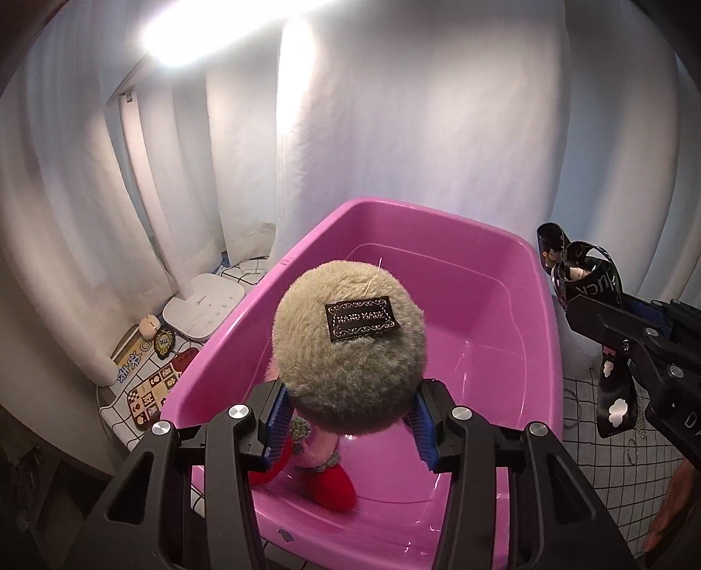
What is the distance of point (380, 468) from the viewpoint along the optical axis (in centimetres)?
26.5

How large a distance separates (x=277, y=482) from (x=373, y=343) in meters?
0.239

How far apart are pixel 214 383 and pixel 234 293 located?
31.0 cm

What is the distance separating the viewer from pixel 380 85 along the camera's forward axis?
0.259 m

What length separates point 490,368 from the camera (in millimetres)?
285

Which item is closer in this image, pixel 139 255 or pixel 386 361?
pixel 386 361

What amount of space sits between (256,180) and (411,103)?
283 mm

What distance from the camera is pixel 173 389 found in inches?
5.59

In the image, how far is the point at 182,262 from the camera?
408 mm

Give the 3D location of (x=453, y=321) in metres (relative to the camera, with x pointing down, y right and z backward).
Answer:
(0.044, 0.157, -0.393)

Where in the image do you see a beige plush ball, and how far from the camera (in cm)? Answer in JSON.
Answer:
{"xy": [351, 343], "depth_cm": 9.0}

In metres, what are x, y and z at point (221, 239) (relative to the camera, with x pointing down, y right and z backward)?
(-0.113, -0.278, -0.518)

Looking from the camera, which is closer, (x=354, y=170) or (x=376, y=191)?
(x=354, y=170)

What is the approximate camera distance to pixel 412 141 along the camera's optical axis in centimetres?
31.1

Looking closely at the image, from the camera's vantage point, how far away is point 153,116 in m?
0.247

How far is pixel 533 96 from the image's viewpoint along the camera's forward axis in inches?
6.50

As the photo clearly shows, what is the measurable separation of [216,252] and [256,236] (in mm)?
100

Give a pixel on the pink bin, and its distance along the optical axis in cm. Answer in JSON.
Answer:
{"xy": [544, 351], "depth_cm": 17.4}

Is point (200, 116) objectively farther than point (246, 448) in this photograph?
Yes
